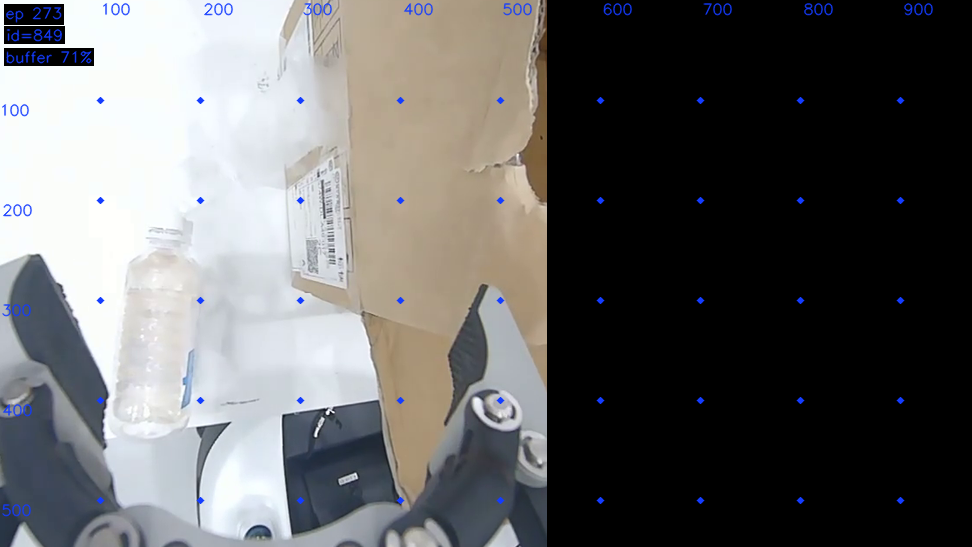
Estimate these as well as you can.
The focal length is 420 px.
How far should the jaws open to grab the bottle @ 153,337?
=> 6.0 cm
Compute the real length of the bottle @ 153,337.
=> 16.8 cm
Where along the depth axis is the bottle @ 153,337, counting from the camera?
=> 33.0 cm
